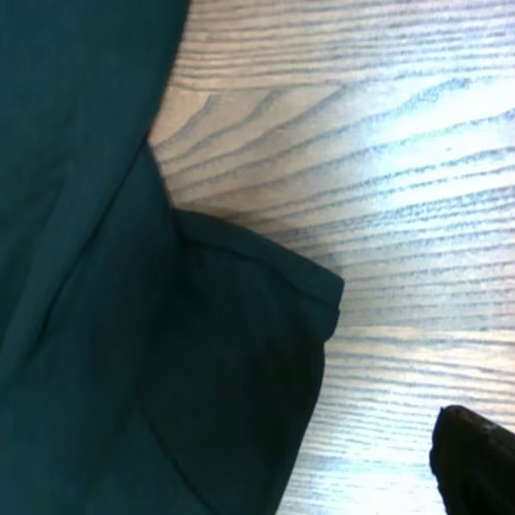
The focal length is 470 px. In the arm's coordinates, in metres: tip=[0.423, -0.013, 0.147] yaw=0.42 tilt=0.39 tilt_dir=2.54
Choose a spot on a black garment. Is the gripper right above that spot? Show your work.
Black garment: at (2, 276)
Spot straight below the gripper: (272, 291)
Gap right in the picture: about -0.141 m
Gap up in the picture: about 0.004 m
Picture right, in the arm's axes = (cos(yaw), sin(yaw)) = (cos(0.42), sin(0.42)) = (0.913, 0.408)
Picture up, in the arm's axes = (-sin(yaw), cos(yaw)) = (-0.408, 0.913)
Move = gap right * picture right + gap up * picture up = -0.141 * (0.913, 0.408) + 0.004 * (-0.408, 0.913) = (-0.130, -0.054) m
Goal = tip + move = (0.423, -0.013) + (-0.130, -0.054) = (0.293, -0.067) m
Length of the move = sqrt((-0.130)^2 + (-0.054)^2) = 0.141 m
Lined up (within 0.02 m)? 0.141 >= 0.02, so no
